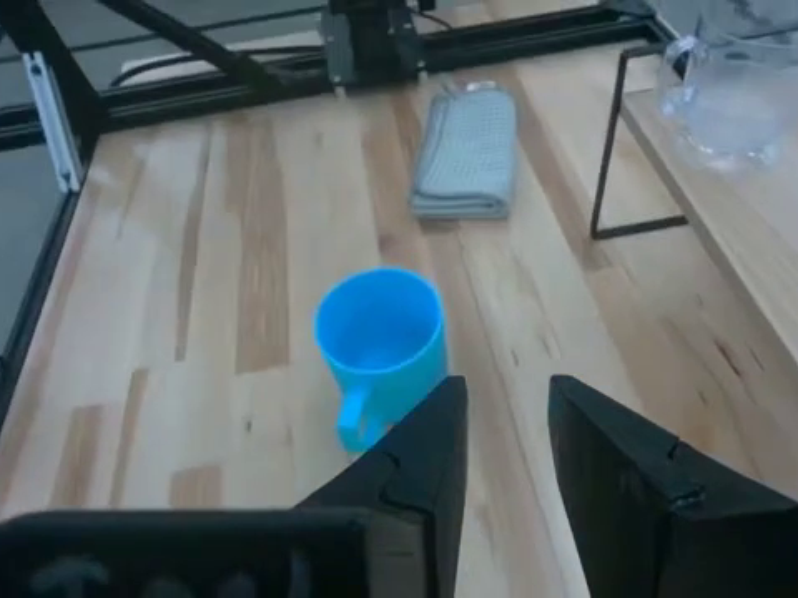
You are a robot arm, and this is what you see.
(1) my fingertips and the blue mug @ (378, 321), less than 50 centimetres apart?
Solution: yes
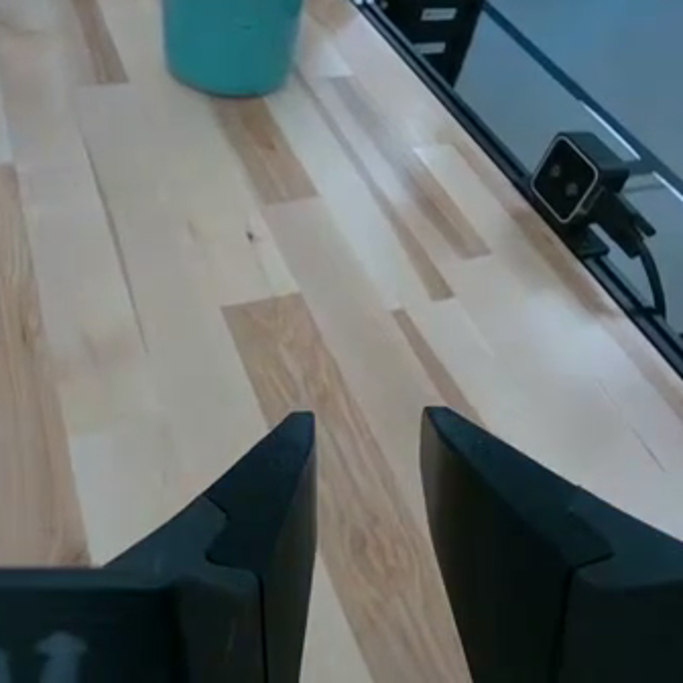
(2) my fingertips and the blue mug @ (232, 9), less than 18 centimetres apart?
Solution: no
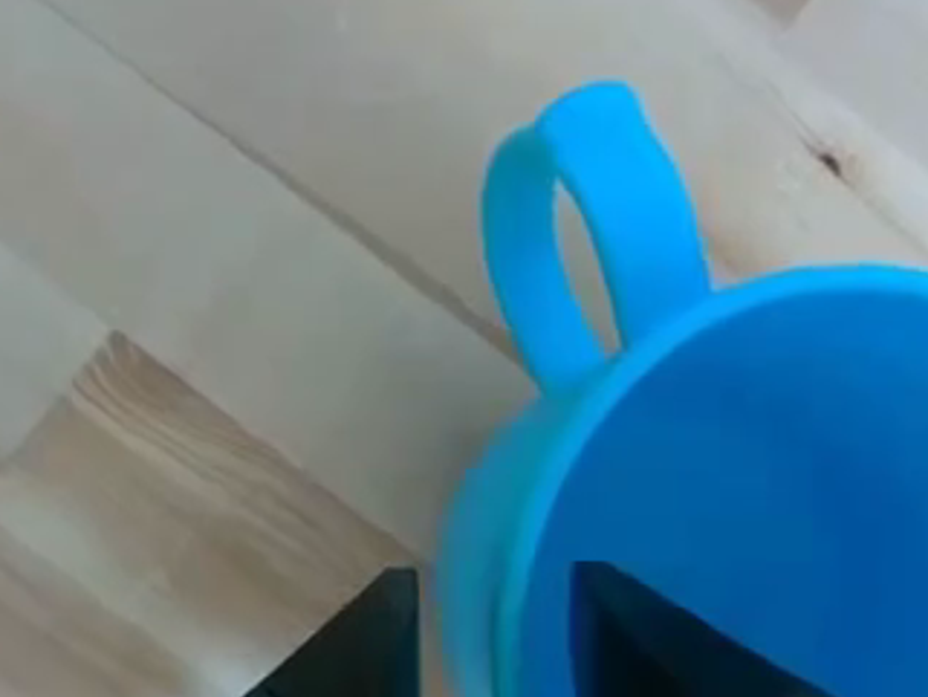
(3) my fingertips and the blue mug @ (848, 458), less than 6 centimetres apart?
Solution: no
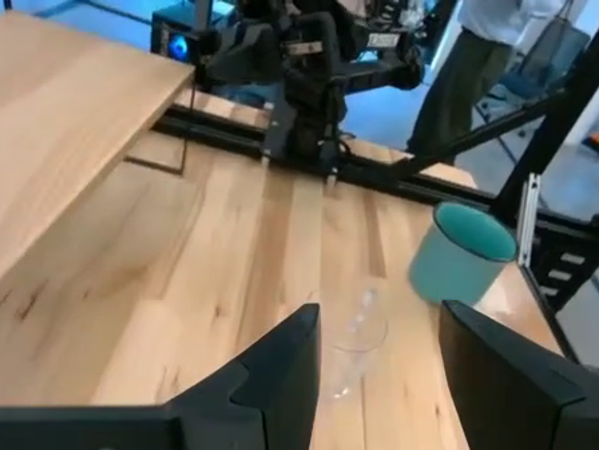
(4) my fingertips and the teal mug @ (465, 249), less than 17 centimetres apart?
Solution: no
